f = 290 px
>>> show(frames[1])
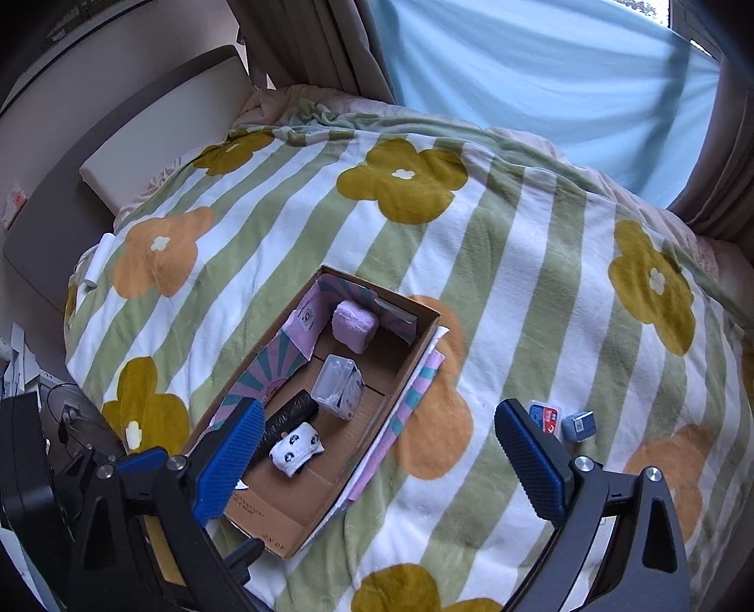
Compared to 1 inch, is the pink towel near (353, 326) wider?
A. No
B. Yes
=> B. Yes
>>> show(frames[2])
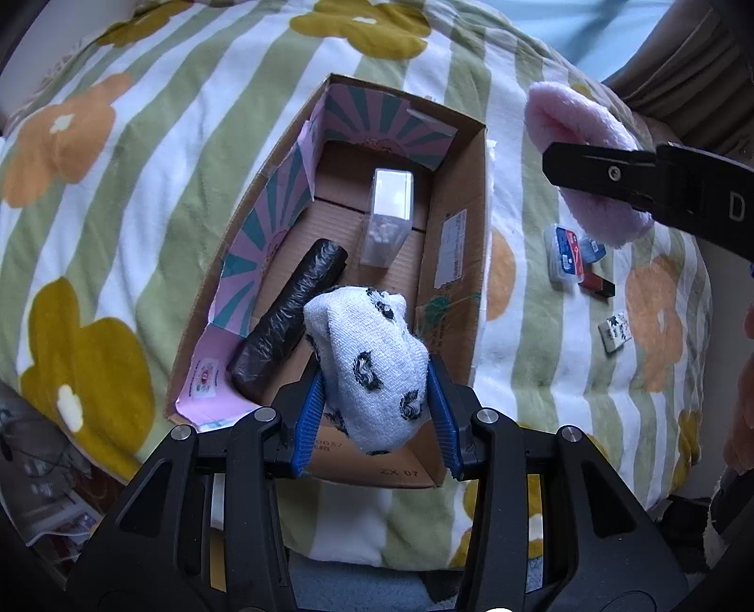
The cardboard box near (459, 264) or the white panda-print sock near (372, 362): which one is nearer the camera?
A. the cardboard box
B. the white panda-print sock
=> B. the white panda-print sock
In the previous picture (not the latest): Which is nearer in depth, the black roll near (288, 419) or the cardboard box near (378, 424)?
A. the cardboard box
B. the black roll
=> A. the cardboard box
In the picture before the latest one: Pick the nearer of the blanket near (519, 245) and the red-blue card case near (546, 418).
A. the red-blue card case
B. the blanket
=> A. the red-blue card case
